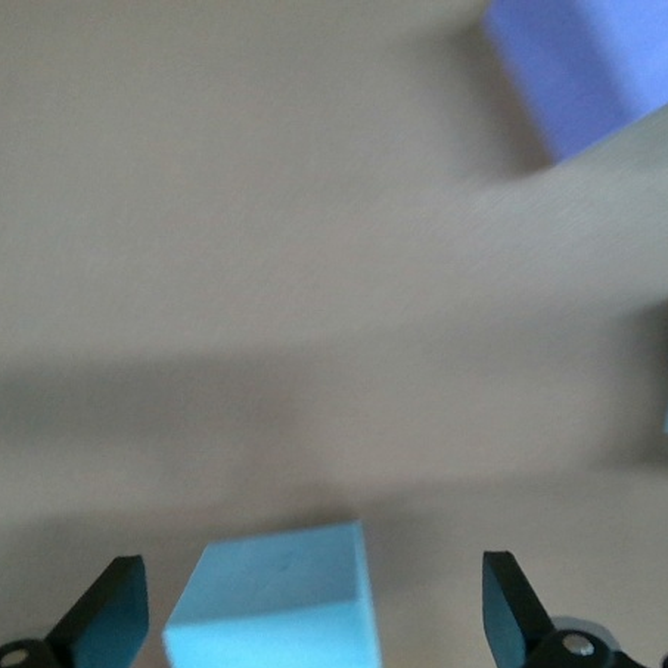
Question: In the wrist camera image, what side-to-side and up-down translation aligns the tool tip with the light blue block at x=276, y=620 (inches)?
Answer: left by 0.4 in, down by 0.5 in

